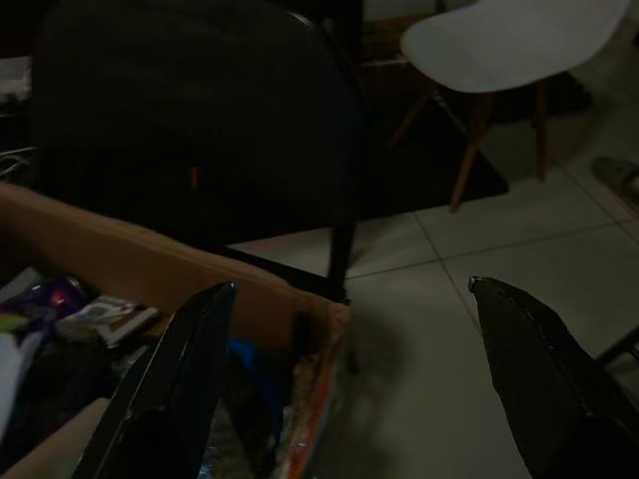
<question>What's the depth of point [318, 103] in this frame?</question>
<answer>The depth is 371 millimetres.</answer>
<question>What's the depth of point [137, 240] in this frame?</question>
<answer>The depth is 373 millimetres.</answer>
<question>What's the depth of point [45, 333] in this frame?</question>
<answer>The depth is 378 millimetres.</answer>
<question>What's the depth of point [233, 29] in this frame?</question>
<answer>The depth is 379 millimetres.</answer>
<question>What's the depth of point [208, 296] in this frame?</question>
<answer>The depth is 95 millimetres.</answer>
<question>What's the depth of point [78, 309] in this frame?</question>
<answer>The depth is 418 millimetres.</answer>
